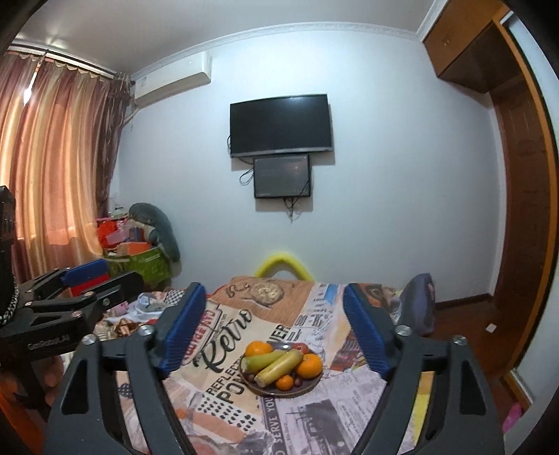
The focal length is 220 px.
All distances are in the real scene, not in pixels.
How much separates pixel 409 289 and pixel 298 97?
1599mm

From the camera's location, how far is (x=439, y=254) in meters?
1.34

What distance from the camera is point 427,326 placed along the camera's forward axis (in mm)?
1100

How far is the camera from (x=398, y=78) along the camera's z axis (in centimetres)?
118.0

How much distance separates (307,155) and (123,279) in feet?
4.62

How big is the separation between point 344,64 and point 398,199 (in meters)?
1.13

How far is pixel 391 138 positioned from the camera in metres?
1.30

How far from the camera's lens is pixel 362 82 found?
125.9 centimetres

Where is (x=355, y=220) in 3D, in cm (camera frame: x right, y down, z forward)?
(57.7, -7.8, 144.9)

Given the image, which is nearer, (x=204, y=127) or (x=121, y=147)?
(x=204, y=127)

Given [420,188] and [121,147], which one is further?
[121,147]

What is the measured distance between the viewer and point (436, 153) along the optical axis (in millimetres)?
1229

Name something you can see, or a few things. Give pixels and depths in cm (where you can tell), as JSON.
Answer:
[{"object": "dark plate", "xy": [307, 387], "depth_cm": 35.7}, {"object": "newspaper-print cloth", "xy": [224, 371], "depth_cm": 42.5}, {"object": "red fruit", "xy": [301, 347]}]

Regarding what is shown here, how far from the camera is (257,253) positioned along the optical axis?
1.63 meters

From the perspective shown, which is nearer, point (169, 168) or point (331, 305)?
point (331, 305)

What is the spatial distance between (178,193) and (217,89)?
951mm

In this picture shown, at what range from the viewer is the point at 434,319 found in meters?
1.15

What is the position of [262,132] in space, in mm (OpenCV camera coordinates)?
(-77, -692, 1407)
